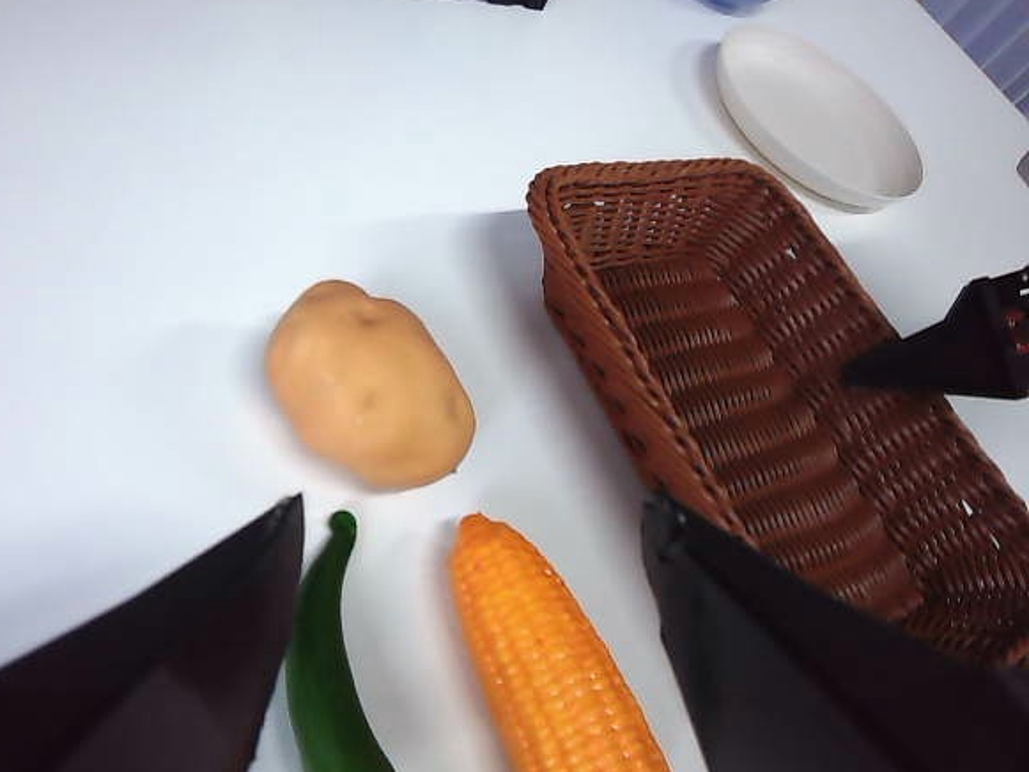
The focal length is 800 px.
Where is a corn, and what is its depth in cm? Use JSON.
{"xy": [571, 721], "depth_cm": 25.8}
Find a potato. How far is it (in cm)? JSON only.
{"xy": [362, 379], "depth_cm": 29.9}
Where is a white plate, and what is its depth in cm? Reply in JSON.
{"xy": [803, 108], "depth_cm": 69.6}
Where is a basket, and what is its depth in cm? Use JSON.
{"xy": [712, 317], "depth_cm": 45.6}
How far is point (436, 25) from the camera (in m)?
0.556
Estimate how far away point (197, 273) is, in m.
0.369
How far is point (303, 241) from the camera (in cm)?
40.3
